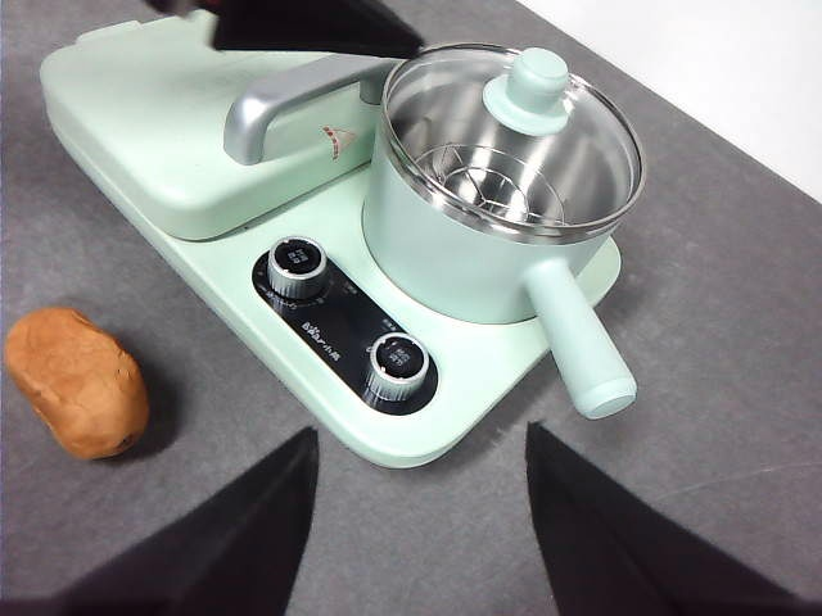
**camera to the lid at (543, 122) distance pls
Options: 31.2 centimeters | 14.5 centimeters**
31.2 centimeters

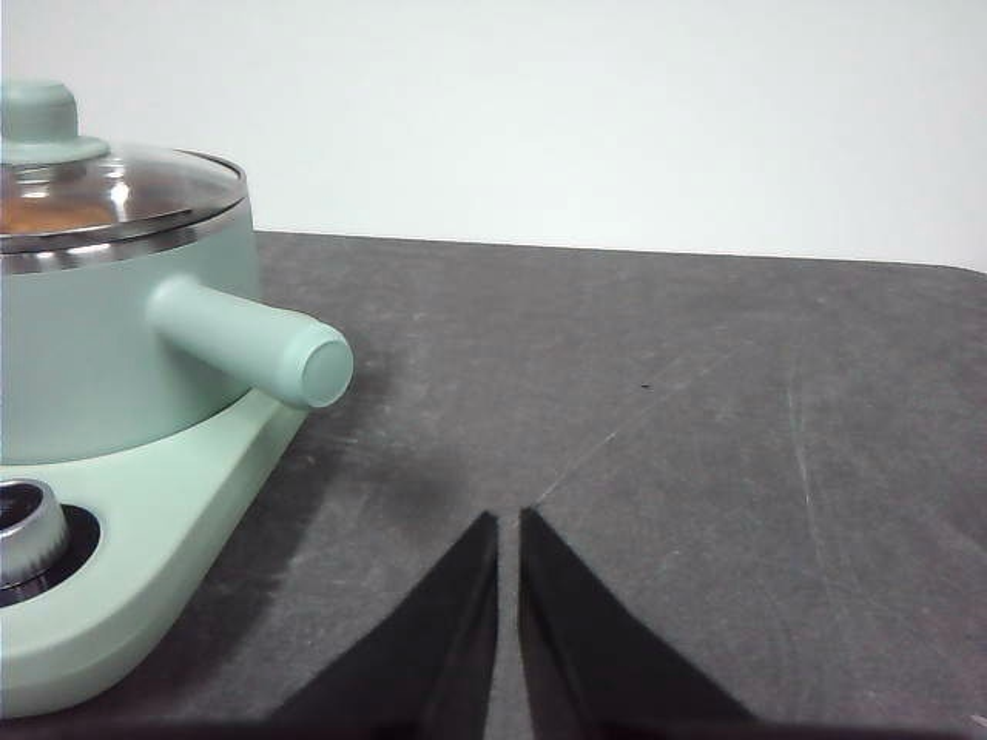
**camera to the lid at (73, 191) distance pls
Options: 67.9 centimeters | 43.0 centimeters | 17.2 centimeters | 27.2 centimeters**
27.2 centimeters

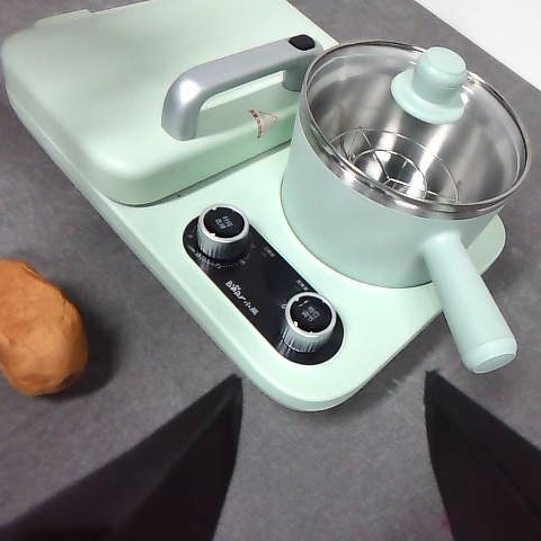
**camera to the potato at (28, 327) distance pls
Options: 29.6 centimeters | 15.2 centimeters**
29.6 centimeters

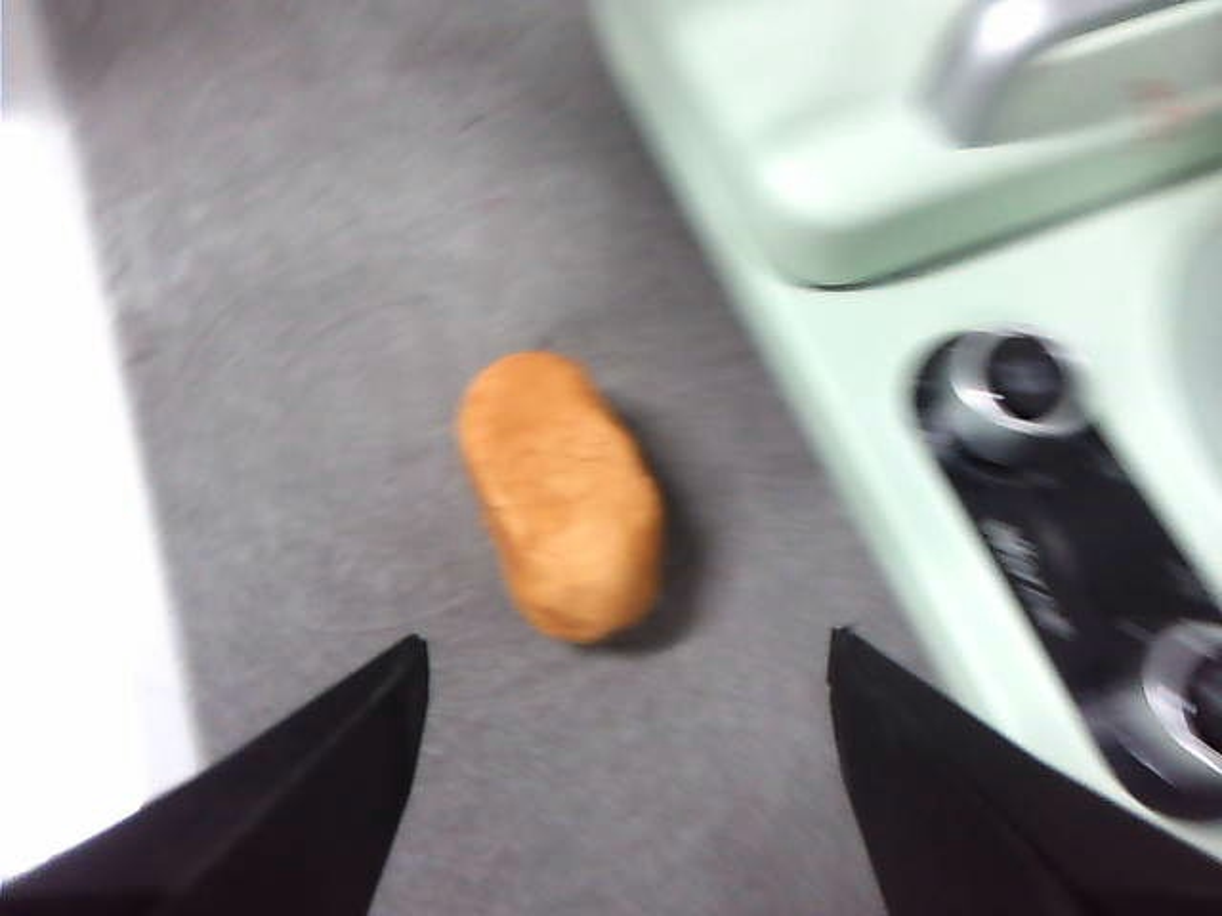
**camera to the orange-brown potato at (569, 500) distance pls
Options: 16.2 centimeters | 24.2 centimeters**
24.2 centimeters

